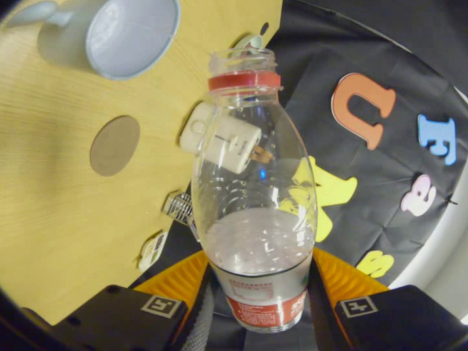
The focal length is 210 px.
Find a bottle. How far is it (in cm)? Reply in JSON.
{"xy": [253, 188], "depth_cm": 8.7}
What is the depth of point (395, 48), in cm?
77.0
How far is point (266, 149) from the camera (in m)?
0.087
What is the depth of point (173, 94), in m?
0.394
